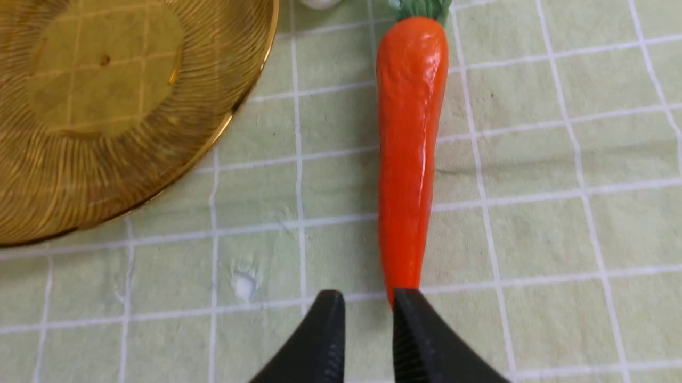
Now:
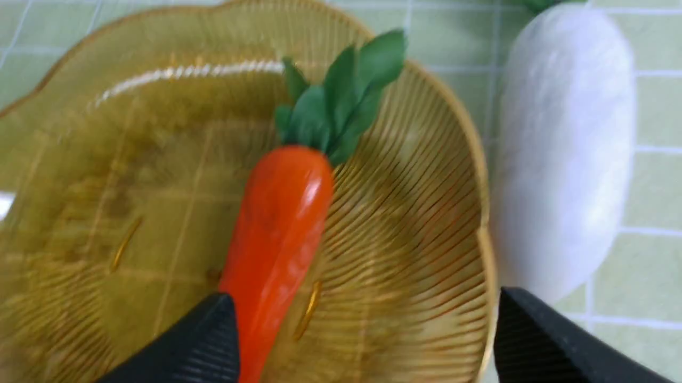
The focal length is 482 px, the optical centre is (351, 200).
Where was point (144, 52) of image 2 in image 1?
out of view
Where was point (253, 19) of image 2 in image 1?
out of view
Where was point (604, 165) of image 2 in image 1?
out of view
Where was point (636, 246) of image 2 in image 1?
out of view
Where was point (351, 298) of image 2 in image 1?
[204, 53]
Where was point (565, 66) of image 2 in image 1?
out of view
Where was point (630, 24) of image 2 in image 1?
out of view
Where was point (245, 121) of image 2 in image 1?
out of view
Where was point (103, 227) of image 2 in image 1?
[19, 49]
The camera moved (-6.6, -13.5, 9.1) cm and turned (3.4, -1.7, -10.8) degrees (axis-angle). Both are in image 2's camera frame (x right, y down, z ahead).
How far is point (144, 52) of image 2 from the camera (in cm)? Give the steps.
Same point in image 1: out of view, so can't triangulate
Depth by eye ~ 23.5 cm
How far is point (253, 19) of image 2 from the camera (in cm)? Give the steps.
Same point in image 1: out of view, so can't triangulate
Depth by eye ~ 23.2 cm
